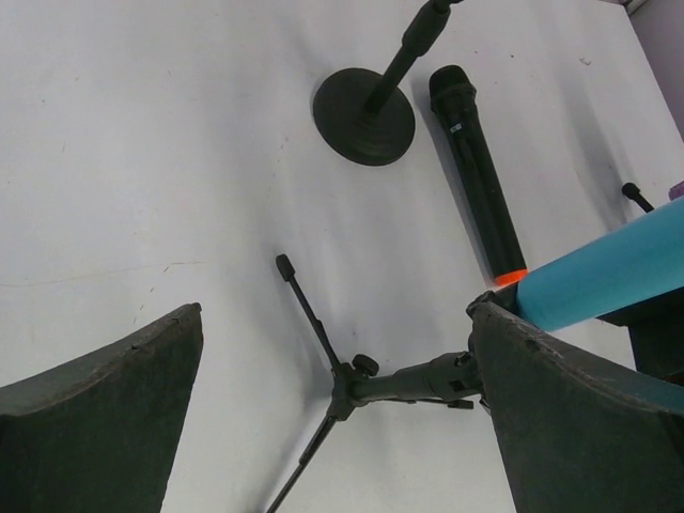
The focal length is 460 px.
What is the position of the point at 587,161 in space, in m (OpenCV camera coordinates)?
(0.315, -0.121, 0.587)

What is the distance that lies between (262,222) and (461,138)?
0.228m

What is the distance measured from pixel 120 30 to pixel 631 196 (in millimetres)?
605

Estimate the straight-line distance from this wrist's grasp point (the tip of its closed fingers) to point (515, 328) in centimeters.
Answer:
5.6

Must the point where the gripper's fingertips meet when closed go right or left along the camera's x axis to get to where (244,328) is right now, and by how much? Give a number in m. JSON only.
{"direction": "left", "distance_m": 0.076}

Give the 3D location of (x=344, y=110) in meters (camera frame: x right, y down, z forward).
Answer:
(0.003, -0.144, 0.455)

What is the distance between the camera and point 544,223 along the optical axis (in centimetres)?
52.4

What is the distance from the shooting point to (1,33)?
37.4 cm

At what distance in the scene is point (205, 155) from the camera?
40.3 centimetres

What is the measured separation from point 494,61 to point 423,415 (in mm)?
448

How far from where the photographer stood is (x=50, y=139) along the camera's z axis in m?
0.361

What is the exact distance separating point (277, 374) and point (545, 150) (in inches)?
16.81

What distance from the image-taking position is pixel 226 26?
456 millimetres

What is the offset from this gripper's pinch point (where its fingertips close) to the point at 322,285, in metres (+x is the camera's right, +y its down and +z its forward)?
(-0.016, 0.006, 0.253)

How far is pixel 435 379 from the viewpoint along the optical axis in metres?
0.267

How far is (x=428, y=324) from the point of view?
428 mm

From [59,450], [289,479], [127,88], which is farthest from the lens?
[127,88]

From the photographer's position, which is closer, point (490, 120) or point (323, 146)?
point (323, 146)

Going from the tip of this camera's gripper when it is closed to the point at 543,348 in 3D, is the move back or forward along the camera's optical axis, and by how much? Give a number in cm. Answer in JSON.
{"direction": "back", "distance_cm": 4.9}

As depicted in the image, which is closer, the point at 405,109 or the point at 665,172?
the point at 405,109

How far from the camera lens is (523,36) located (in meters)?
0.624

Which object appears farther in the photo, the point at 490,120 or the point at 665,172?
the point at 665,172

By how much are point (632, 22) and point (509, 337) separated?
0.925m

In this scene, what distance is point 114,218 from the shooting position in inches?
14.11

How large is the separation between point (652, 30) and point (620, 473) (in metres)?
0.950

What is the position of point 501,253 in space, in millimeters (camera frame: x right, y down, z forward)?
(158, -3, 455)

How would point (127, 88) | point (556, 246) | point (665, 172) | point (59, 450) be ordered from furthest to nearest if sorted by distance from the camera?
point (665, 172)
point (556, 246)
point (127, 88)
point (59, 450)
